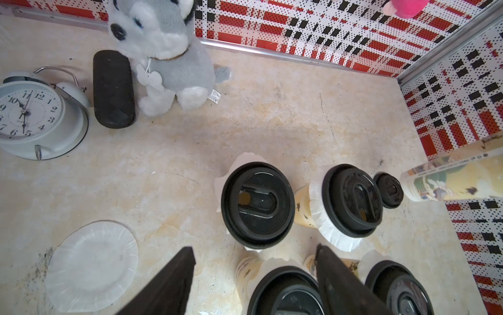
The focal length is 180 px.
**Going from the white alarm clock at (x=44, y=124) to the black case at (x=112, y=79), what are the camera-frame left/right, up/down and forward/back distances? [cm]**
5.9 cm to the right, 9.0 cm up and 6.1 cm forward.

**Hey, can you tell whether the gripper is left or right of the grey plush dog in this picture?**
Right.

**To end up at the black lid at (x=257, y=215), should the white alarm clock be nudged left or right?**
Right.

**Relative to the black lid, is the white alarm clock closer to or farther from the camera?**
Farther.

**If the white alarm clock were slid to the black lid, which way would it move in the image, down or up?**
Down.

